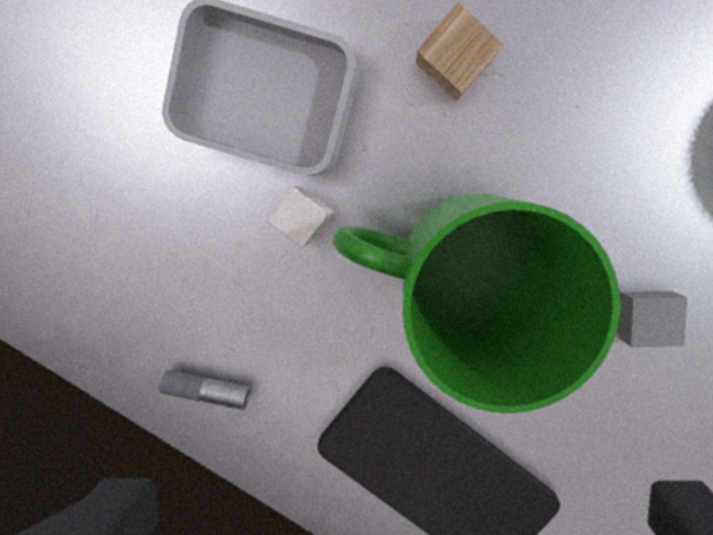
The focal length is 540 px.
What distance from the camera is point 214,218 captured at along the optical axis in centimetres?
31.8

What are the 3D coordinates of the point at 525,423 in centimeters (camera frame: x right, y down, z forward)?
(10.4, 9.6, 32.2)

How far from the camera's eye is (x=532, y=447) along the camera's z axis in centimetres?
32.4

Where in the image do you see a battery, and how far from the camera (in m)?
(205,389), 0.322 m

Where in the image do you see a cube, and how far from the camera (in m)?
(300,216), 0.290 m

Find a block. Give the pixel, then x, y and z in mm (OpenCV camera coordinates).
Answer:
(457, 52), at (50, -106, 262)

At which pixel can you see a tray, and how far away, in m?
[259,87], 0.301 m

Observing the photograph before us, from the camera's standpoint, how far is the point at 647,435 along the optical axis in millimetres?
316

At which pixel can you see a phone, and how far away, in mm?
[438,472], 323 mm

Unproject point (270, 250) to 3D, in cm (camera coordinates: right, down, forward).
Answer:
(-4.9, -1.0, 31.9)

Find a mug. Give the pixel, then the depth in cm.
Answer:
(498,299), 30.7 cm

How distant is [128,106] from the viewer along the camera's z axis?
312mm

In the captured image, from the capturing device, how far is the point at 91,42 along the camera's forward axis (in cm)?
30.8

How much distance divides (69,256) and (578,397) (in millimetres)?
315

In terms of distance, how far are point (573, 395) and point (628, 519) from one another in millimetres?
93

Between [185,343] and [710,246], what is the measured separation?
31.5 cm

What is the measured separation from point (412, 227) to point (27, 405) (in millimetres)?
678

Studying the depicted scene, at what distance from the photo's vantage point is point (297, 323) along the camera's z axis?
0.324m

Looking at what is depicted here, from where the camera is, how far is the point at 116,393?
34.2 centimetres

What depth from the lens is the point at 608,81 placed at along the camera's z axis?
0.286 meters
